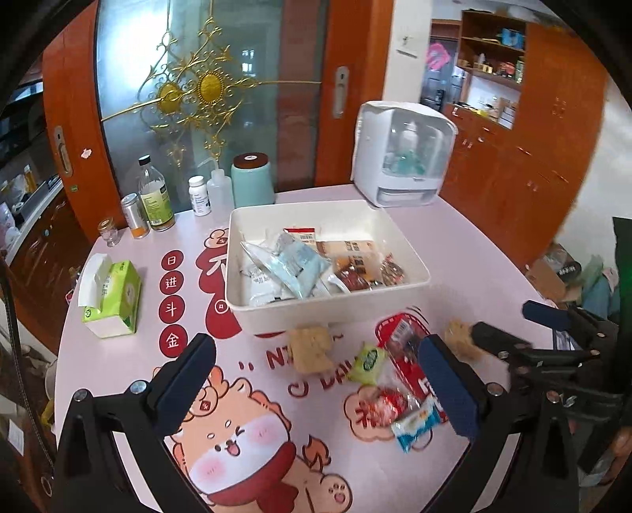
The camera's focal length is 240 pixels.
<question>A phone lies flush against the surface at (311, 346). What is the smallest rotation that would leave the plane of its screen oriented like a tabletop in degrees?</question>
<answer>8</answer>
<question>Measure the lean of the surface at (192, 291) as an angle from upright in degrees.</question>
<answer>90</answer>
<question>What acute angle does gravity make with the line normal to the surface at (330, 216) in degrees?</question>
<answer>87</answer>
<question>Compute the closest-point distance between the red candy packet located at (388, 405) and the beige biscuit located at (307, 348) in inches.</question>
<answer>2.6</answer>
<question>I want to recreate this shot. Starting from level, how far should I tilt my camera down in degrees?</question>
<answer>43</answer>
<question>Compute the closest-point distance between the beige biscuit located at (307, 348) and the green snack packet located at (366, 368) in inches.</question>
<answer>1.0</answer>
